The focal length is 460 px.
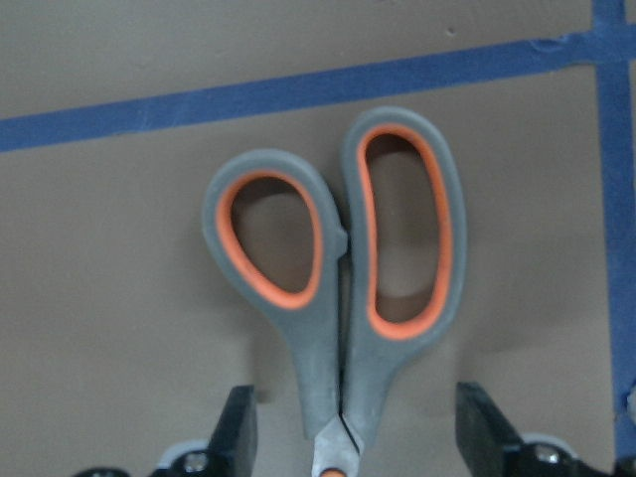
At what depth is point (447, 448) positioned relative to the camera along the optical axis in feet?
0.509

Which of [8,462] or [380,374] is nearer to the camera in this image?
[380,374]

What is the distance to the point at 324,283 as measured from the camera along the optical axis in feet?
0.459

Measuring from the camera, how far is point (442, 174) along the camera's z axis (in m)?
0.137

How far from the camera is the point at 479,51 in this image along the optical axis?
0.442 ft

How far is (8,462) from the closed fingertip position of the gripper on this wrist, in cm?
12.6

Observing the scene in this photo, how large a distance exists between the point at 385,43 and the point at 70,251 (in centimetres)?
11.9

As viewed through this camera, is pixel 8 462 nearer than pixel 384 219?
No

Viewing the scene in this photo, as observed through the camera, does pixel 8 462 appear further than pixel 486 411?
Yes

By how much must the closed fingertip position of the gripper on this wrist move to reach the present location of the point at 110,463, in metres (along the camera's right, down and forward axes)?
(-0.086, 0.021, 0.002)

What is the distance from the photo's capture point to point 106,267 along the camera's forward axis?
0.495 ft

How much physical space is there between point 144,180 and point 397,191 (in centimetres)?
7.9

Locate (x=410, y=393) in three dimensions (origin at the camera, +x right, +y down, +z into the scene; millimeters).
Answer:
(30, 51, 153)

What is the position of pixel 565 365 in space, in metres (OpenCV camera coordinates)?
(0.080, 0.040, 0.148)

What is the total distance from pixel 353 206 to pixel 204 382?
78mm

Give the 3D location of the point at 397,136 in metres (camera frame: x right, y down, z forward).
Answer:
(0.024, -0.031, 0.139)

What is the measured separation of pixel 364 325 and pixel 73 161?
0.105 m

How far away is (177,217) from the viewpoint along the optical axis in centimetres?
14.7

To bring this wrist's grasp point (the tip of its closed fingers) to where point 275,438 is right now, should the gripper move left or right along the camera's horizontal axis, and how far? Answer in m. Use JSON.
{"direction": "left", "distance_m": 0.027}

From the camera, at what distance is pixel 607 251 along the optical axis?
0.466ft

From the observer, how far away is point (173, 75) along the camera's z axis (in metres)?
0.140

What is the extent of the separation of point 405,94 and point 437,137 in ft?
0.053

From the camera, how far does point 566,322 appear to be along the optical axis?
0.479 feet

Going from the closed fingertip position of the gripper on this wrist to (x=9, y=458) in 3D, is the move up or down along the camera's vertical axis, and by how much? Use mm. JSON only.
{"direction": "down", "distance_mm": 21}

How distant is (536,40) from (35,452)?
0.701 ft
